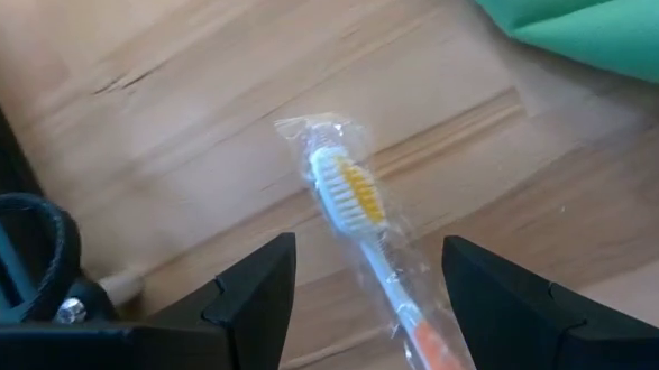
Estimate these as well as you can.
In this image, the depth of the spot at (81, 55) is roughly 128 mm.
In this image, the depth of the spot at (92, 155) is roughly 130 mm.
In this image, the depth of the spot at (102, 158) is roughly 130 mm.
In this image, the depth of the spot at (421, 344) is roughly 121 mm.
In this image, the depth of the spot at (51, 197) is roughly 134 mm.
In this image, the depth of the spot at (627, 89) is roughly 108 mm.
The Euclidean distance from the spot at (102, 158) to the spot at (488, 329) measures 133 mm.
